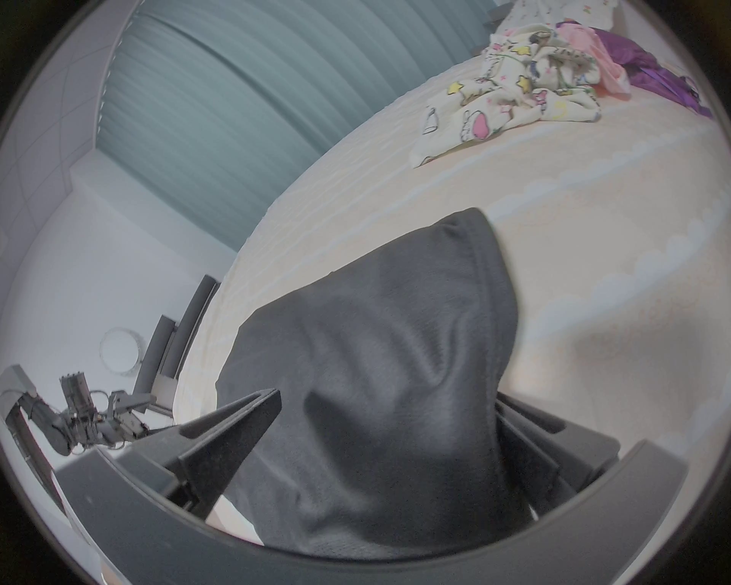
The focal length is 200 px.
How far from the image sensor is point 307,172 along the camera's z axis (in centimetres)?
95.9

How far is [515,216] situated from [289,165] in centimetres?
176.1

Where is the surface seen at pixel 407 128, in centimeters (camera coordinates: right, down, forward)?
(8.4, -32.8, 32.1)

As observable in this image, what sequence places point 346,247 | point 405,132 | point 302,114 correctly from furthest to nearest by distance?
1. point 302,114
2. point 405,132
3. point 346,247

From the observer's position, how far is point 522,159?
0.113 meters

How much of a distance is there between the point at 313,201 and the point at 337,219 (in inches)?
8.48

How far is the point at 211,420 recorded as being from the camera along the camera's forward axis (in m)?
0.061

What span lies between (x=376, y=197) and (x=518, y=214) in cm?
16.9

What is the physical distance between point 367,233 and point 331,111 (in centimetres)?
145.4

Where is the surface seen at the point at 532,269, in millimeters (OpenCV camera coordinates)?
(85, -12, 82)

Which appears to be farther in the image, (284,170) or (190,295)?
(190,295)

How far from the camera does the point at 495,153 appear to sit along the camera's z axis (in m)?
0.134

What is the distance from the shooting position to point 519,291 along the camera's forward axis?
82 millimetres

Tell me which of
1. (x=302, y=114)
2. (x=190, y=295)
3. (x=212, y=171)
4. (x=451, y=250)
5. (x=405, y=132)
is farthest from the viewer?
(x=190, y=295)

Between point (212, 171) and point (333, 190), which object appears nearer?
point (333, 190)

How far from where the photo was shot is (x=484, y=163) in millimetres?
137

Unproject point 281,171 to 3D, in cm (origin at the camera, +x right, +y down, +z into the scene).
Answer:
(-69.8, -101.2, 142.0)

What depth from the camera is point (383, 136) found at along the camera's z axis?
0.388m

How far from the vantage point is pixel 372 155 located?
34.6 cm

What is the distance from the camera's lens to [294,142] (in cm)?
121.0

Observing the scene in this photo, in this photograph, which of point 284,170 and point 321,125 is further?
point 284,170

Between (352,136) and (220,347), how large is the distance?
943 mm

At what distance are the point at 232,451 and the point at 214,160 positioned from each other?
213.8 centimetres
